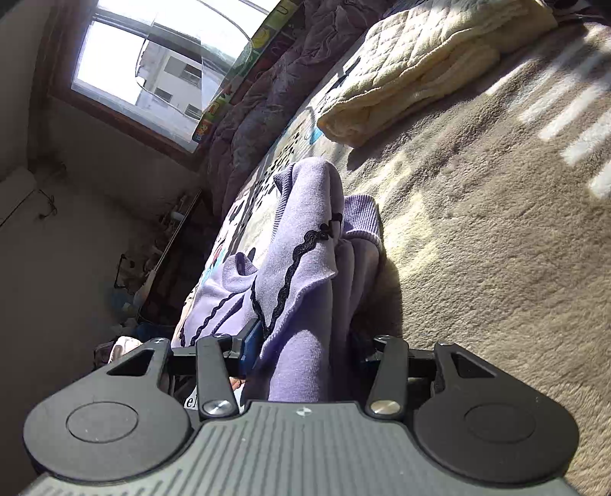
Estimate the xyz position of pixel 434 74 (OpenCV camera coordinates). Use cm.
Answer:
(10.8, -14.9, 17.7)

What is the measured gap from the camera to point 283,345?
10.1 cm

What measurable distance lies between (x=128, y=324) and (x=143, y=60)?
1.642m

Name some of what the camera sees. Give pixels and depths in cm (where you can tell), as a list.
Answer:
- ribbed cuff (361, 218)
- folded cream quilted blanket (420, 69): 18.2 cm
- window (153, 65)
- beige blanket (477, 248): 10.9 cm

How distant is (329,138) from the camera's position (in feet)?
0.958

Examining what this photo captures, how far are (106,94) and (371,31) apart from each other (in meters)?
2.098

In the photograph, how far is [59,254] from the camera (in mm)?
1510

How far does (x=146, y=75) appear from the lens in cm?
135.7

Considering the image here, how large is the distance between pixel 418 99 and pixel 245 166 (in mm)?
1194

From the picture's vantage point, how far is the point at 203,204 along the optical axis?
1.932 m

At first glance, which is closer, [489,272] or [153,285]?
[489,272]

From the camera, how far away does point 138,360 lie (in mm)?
73

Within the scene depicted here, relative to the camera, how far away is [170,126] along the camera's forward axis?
5.281 ft

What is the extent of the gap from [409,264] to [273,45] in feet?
5.009

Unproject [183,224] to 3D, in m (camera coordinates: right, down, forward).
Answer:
(-0.740, -0.206, 1.668)

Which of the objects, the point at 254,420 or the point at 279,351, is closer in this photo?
the point at 254,420

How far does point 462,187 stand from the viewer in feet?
0.438

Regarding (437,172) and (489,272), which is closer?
(489,272)
